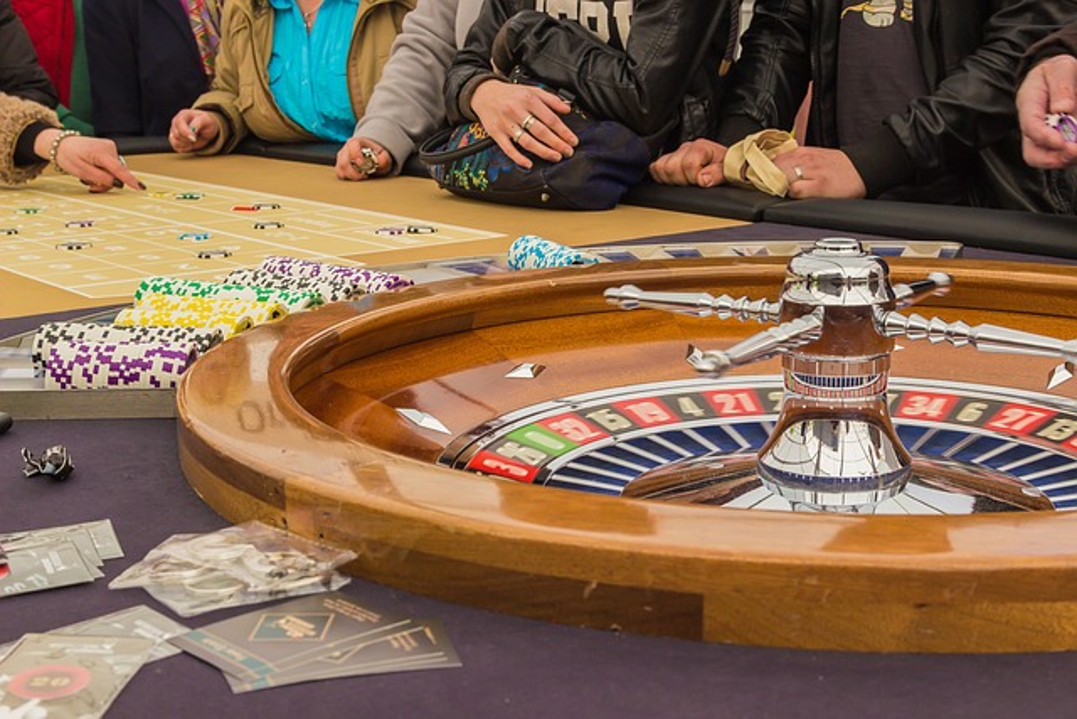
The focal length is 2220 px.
- The purple chip stack near <116, 364> and the handbag: which of them is farther from the lens?
= handbag
- Between the purple chip stack near <116, 364> and the handbag near <544, 179>, how far is it? Answer in feet.
= 4.2
- Quick sanity check: the point at <19, 416> more than 3 feet out from the camera?
= yep
